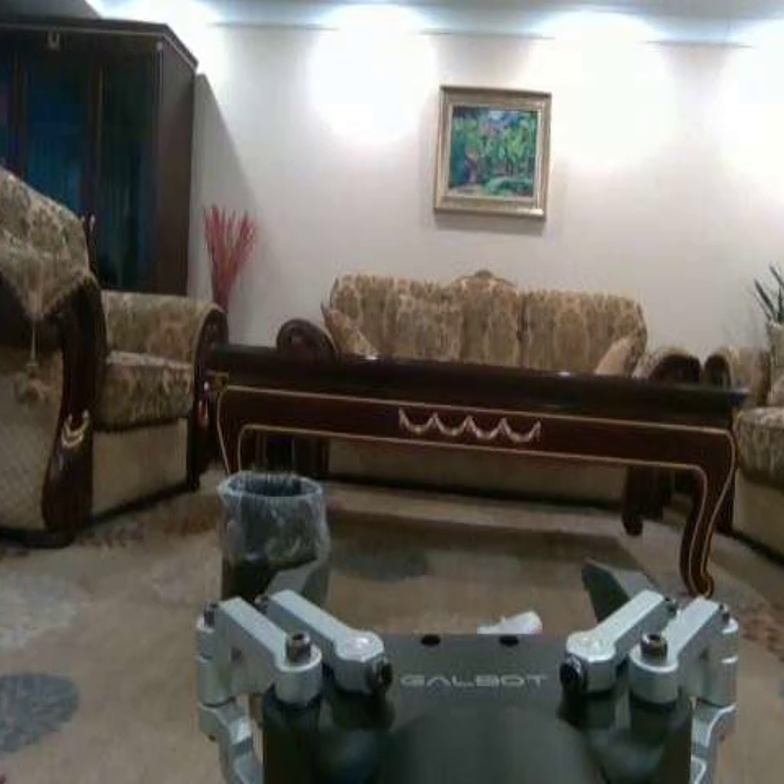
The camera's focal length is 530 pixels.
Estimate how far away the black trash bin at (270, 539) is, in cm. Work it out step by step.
Real size ≈ 22.0 cm
Edge pixels: (222, 539), (329, 539)
Size in pixels = 329 − 222 = 107 px
Distance = focal length × real size / size in pixels = 530 × 22.0 / 107 = 109.0 cm
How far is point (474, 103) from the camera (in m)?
3.69
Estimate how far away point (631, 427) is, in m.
1.64
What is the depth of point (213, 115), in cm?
382.6
